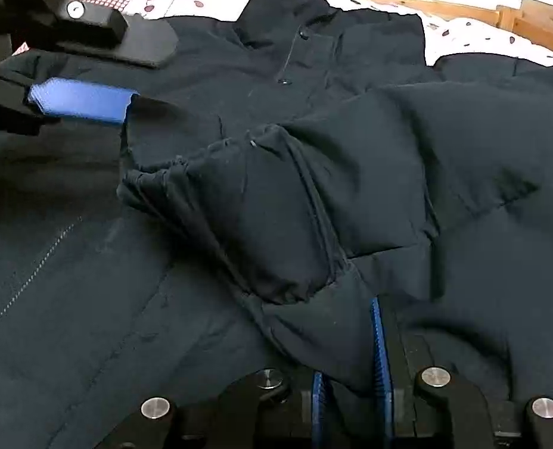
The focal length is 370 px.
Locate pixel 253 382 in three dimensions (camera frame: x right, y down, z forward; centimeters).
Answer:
(-0.7, 3.8, 8.3)

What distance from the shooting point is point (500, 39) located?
0.451 metres

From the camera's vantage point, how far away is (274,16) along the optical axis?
38.7 centimetres

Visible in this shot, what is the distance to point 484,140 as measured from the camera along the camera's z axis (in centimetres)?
13.2

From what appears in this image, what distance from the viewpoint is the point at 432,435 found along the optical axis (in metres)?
0.063

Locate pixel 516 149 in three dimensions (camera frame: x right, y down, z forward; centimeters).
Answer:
(9.8, -3.2, 12.8)

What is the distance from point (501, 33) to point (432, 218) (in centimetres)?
55.2

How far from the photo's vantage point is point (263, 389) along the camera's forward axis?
3.17 inches

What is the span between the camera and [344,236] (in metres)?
0.136

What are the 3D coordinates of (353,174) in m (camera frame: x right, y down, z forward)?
(0.029, -0.019, 0.137)

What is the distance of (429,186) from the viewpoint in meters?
0.140

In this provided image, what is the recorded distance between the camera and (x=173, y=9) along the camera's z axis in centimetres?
48.3

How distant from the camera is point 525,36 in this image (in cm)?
76.5
